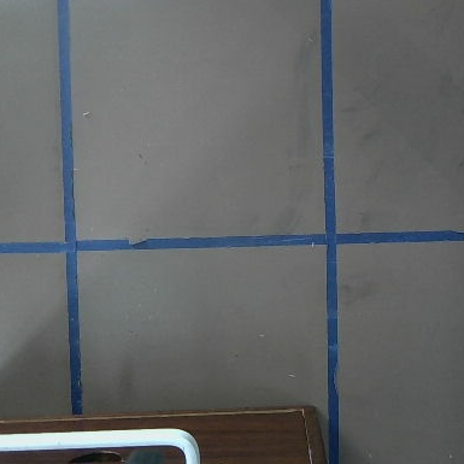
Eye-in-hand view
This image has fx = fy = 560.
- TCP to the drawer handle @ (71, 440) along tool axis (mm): 198
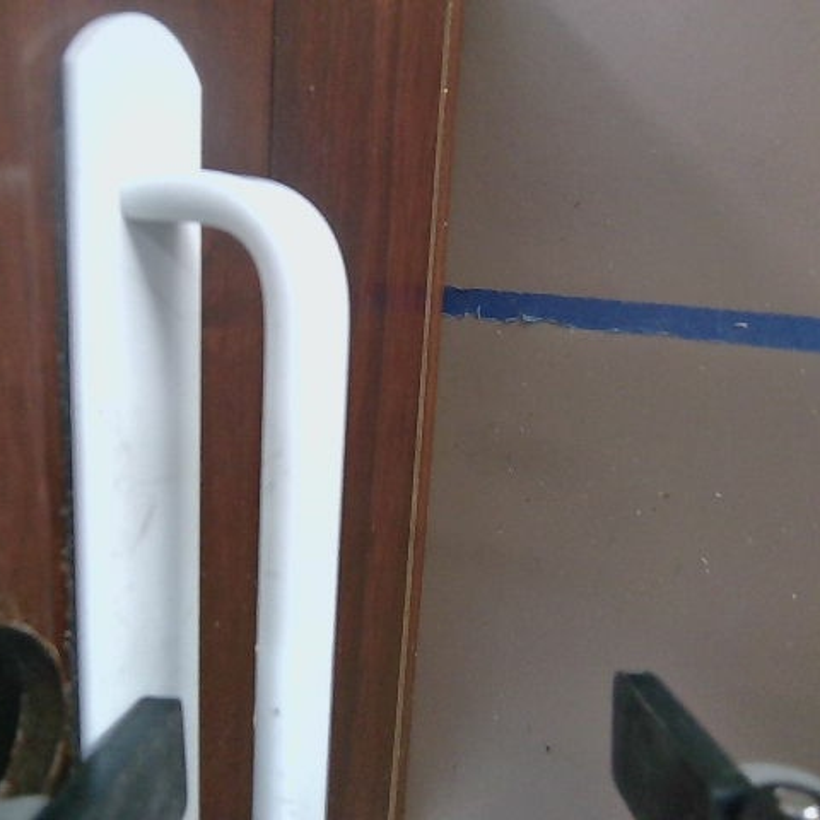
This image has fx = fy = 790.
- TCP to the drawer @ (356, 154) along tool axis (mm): 46
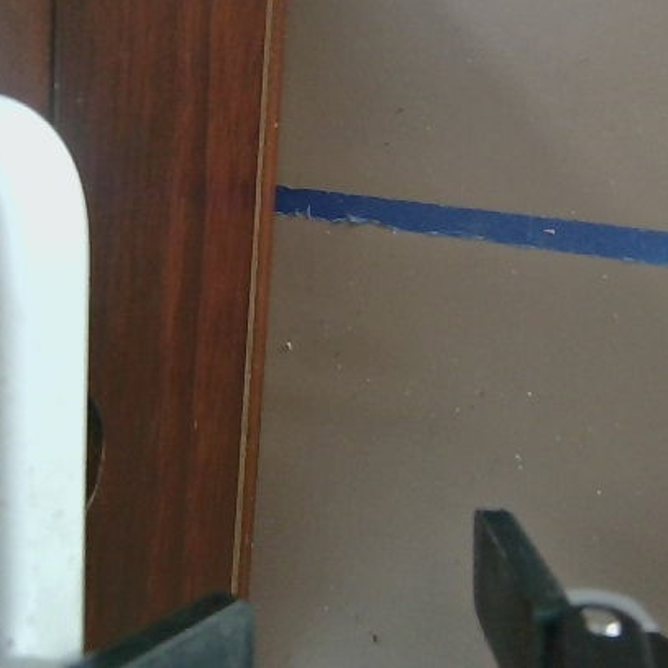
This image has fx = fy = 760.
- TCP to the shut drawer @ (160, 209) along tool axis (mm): 42
